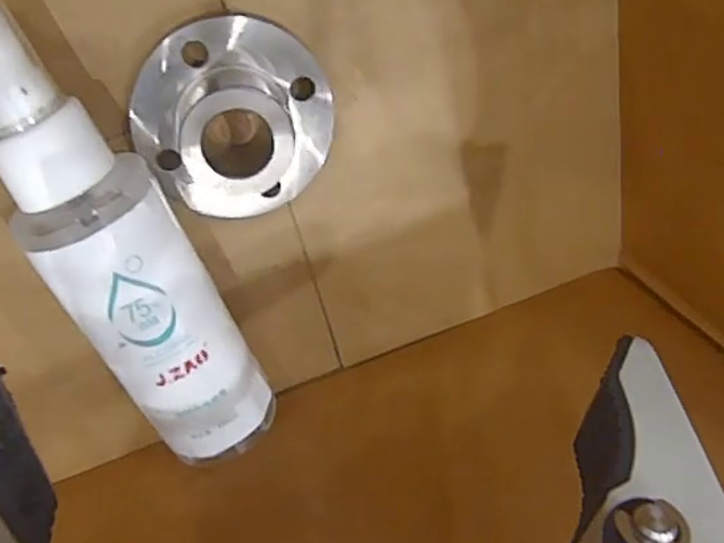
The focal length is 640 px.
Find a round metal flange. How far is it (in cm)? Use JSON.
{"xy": [233, 109], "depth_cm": 16.1}
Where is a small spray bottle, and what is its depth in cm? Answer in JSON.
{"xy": [97, 231], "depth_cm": 15.8}
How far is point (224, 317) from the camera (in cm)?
19.2
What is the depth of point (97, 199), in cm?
15.9
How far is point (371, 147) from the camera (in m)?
0.20
